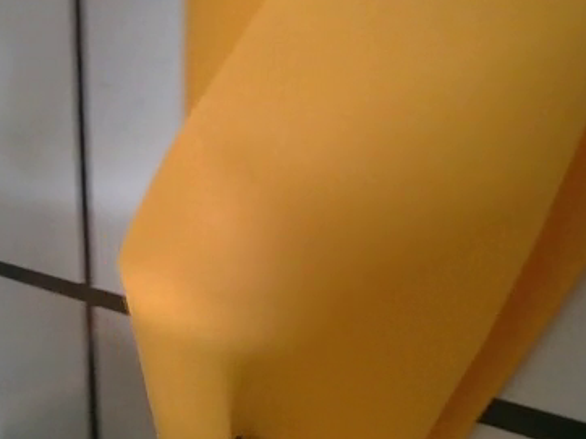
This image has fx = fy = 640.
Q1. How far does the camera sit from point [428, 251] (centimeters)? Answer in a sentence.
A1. From where the picture was taken, point [428, 251] is about 8.1 centimeters away.

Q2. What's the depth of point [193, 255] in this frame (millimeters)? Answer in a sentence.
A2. Point [193, 255] sits 95 millimeters from the camera.

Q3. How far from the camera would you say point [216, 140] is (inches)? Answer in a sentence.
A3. Measured from the camera, point [216, 140] is 3.6 inches away.

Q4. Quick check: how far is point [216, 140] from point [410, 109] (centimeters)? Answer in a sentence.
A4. The straight-line distance between point [216, 140] and point [410, 109] is 2.8 centimeters.

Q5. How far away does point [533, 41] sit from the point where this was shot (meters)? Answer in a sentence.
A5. Point [533, 41] appears at a camera distance of 0.073 meters.

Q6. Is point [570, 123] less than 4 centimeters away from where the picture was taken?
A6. no

